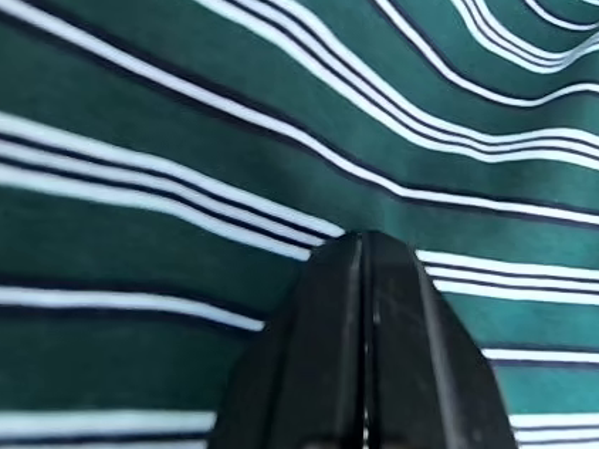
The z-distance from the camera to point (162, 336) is 8.1 cm.
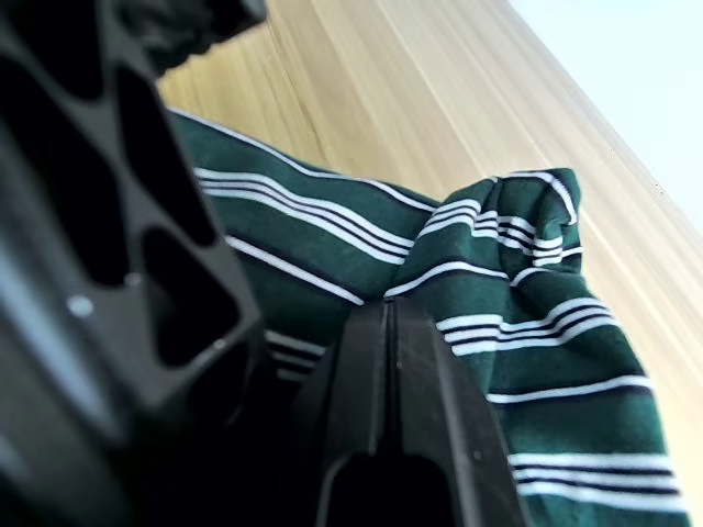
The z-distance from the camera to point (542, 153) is 28.1 cm.
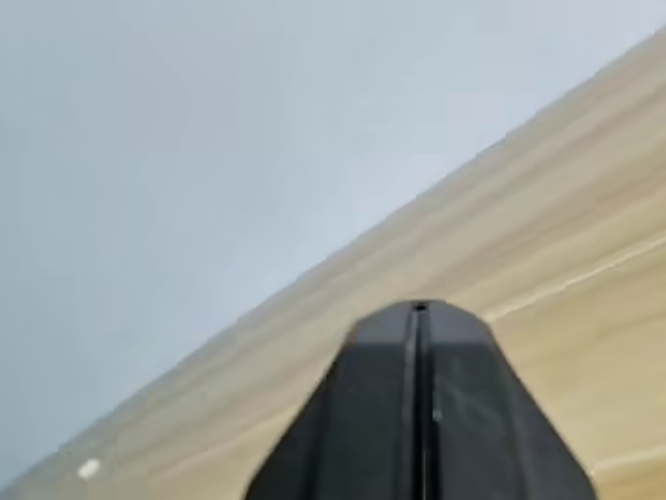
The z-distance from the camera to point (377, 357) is 7.6 cm.
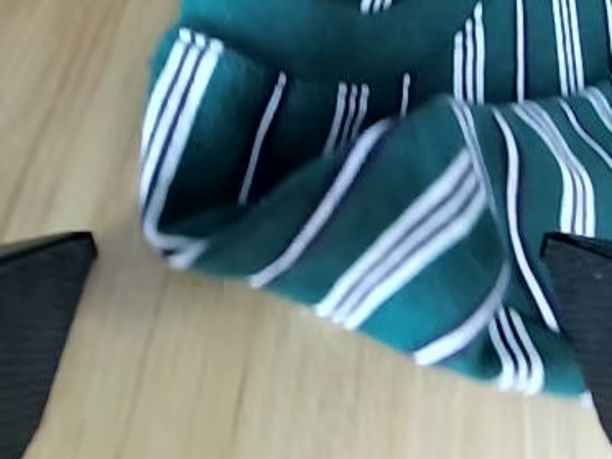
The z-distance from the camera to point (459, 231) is 11.1 cm.
